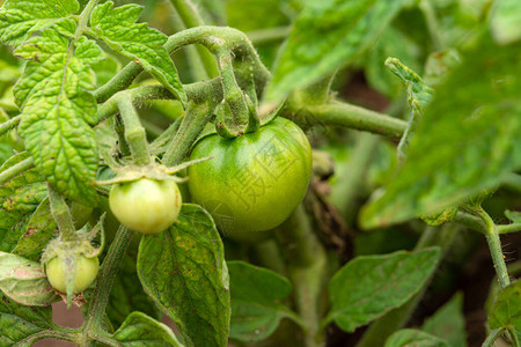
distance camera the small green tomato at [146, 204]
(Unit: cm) 33.2 centimetres, roughly.
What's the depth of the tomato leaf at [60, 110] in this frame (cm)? 34.1 centimetres, roughly.
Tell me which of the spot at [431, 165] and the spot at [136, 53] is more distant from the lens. The farther one is the spot at [136, 53].
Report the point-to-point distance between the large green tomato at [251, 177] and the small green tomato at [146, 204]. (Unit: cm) Estimated: 6.6 centimetres.
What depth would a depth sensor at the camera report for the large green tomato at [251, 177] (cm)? Somewhere near 38.4 centimetres.
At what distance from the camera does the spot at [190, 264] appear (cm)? Somewhere near 38.7 centimetres.
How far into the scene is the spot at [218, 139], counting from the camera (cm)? It's roughly 39.9 centimetres from the lens.
